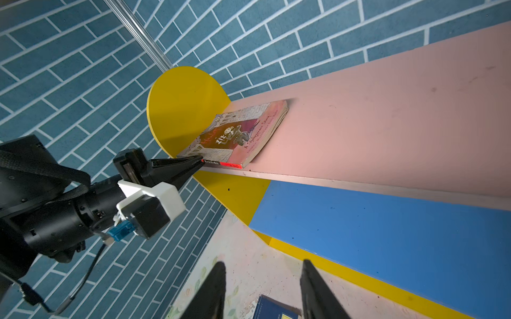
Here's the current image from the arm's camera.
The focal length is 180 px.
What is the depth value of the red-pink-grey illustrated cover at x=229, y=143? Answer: 29.8 centimeters.
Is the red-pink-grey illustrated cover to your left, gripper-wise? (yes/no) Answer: Yes.
